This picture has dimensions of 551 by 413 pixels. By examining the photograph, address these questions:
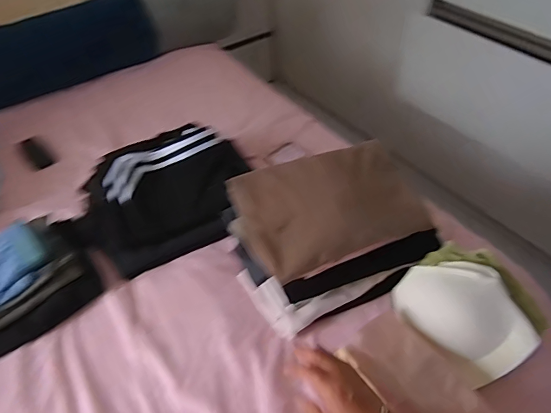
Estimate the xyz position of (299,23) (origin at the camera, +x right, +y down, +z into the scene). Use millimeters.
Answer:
(115, -843, 2031)

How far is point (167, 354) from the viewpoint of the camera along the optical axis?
659 mm

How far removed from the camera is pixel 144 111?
1.155 m

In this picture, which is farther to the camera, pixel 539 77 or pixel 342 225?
pixel 539 77

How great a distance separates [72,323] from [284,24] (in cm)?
175.9

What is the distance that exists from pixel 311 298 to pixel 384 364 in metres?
0.154

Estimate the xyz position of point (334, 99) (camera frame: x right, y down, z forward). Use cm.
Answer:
(29.1, -52.4, 214.2)

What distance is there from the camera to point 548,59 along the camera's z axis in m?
1.053

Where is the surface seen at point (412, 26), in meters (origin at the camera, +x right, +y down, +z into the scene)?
(0.419, -0.544, 1.325)

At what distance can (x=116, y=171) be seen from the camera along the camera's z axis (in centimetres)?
81.2

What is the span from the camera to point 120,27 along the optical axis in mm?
1336

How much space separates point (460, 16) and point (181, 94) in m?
0.814

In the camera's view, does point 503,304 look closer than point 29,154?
Yes

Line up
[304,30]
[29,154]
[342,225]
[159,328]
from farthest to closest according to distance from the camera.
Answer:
1. [304,30]
2. [29,154]
3. [159,328]
4. [342,225]

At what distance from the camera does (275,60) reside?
221.6 centimetres

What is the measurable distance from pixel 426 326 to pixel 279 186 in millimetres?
301

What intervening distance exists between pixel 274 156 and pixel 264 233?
416 mm

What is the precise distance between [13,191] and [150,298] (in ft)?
1.443

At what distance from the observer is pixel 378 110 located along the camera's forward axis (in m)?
1.991

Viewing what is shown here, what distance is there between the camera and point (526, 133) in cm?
114.8

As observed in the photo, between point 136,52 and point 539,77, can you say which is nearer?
point 539,77

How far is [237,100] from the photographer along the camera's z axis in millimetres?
1127

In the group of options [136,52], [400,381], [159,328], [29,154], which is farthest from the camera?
[136,52]
